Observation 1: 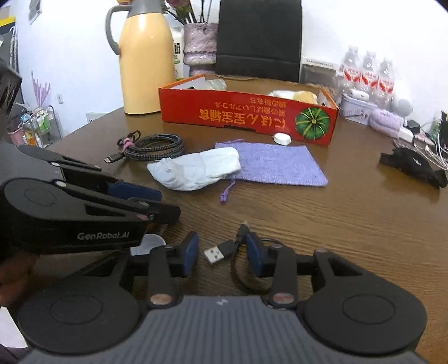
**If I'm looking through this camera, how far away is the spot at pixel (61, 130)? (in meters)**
1.282 metres

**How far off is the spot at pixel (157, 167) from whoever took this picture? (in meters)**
0.233 metres

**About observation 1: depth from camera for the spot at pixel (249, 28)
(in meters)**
0.456 metres

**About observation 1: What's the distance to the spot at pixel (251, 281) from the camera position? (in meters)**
0.140 metres

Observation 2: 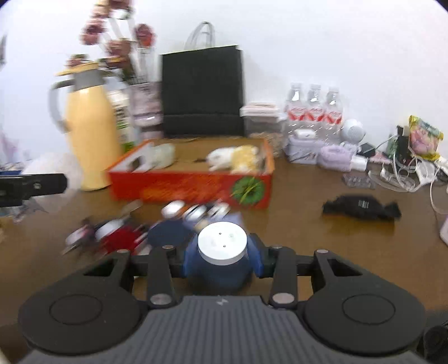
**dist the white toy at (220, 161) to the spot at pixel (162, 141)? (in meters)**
0.186 metres

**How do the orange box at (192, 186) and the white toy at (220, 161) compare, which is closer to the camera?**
the orange box

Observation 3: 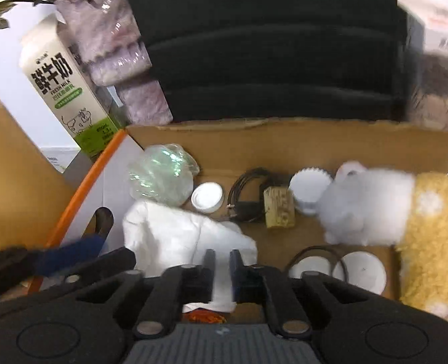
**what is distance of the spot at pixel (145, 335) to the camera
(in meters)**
0.050 metres

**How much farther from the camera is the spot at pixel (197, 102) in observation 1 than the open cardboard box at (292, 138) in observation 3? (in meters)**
0.158 metres

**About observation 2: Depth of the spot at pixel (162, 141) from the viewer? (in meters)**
0.550 metres

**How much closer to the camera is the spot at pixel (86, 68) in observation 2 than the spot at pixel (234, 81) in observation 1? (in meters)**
0.159 metres

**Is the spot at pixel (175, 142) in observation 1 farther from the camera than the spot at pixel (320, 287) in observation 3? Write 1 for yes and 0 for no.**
1

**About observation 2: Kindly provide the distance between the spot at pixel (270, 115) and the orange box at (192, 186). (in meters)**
0.282 metres

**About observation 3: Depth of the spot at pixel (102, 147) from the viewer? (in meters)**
0.351 metres

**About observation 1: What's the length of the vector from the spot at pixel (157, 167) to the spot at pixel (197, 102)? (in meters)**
0.168 metres

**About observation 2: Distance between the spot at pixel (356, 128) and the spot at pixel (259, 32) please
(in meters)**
0.417 metres

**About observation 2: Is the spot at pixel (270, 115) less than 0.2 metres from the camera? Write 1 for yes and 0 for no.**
0

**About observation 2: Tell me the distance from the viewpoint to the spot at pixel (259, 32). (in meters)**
0.504 metres

